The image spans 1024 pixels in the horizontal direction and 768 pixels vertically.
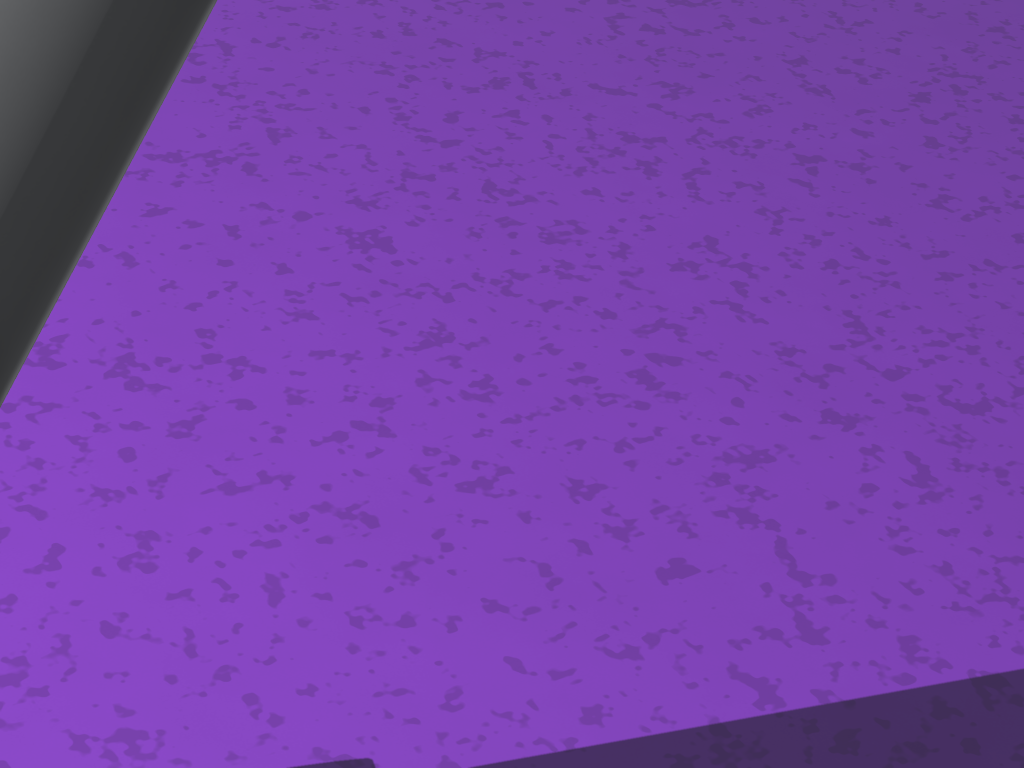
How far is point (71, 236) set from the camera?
47.2cm

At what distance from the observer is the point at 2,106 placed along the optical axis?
1.471 ft

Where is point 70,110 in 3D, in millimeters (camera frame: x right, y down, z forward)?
(-85, -53, 451)

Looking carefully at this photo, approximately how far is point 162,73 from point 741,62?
0.67 metres

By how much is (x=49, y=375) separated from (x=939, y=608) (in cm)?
31.6

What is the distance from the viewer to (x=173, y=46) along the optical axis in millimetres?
457

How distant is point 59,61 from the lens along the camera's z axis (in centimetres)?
44.5

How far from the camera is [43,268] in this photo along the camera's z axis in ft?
1.55

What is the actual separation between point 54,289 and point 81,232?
14 millimetres

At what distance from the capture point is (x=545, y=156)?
1.00 metres

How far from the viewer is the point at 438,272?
2.968 feet

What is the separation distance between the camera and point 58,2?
1.445 ft

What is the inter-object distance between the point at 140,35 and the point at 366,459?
35.5cm

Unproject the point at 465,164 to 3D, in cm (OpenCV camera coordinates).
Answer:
(-2.0, -9.3, 98.5)

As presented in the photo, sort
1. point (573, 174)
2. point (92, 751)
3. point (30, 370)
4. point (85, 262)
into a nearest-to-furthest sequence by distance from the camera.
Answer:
point (92, 751) → point (30, 370) → point (85, 262) → point (573, 174)

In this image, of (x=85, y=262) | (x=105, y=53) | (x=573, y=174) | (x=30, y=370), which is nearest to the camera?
(x=105, y=53)

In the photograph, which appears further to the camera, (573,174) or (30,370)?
(573,174)

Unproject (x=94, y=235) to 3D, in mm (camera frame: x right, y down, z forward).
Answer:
(-162, -58, 905)

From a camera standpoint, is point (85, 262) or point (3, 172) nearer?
point (3, 172)

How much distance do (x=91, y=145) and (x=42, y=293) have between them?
0.04 metres

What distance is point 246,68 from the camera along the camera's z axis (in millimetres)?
1047

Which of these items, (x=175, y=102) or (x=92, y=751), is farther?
(x=175, y=102)
